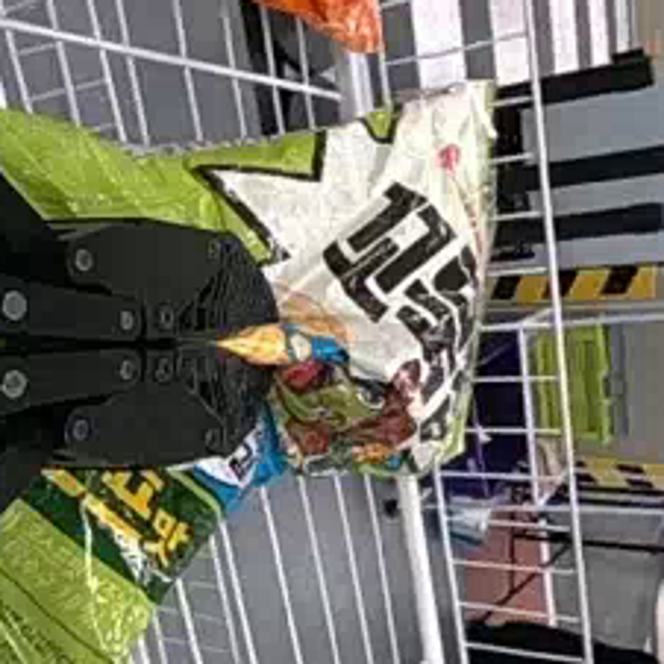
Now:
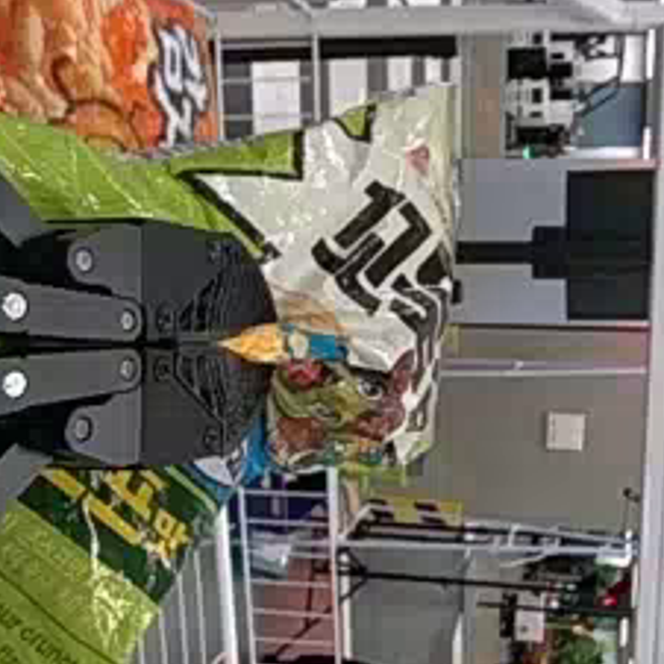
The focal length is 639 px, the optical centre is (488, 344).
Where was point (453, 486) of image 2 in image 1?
[660, 446]
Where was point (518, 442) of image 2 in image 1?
out of view
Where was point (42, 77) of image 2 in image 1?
out of view
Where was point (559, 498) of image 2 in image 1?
out of view
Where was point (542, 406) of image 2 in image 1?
out of view
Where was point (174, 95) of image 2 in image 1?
out of view
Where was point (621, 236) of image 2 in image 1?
out of view
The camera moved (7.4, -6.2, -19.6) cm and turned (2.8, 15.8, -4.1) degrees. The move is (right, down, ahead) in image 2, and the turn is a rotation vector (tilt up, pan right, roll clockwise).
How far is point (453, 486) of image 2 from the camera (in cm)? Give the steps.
Same point in image 1: (660, 446)
Lens distortion: small
With the camera's turn undone = (660, 446) rotated by (-2.8, -15.8, 4.1) degrees = (472, 480)
Disparity in x = 472 − 453 = 19 px
Pixels from centre = 472 − 488 = -16 px
Depth = (focal length × move right − pixels from centre × move ahead) ÷ disparity = (639 × 7.4 − (-16) × (-19.6)) ÷ 19 = (4728.6 − 313.6) ÷ 19 = 4415 ÷ 19 = 232.4 cm
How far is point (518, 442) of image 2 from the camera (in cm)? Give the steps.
Same point in image 1: out of view, so can't triangulate
Estimated depth ≈ 223.5 cm
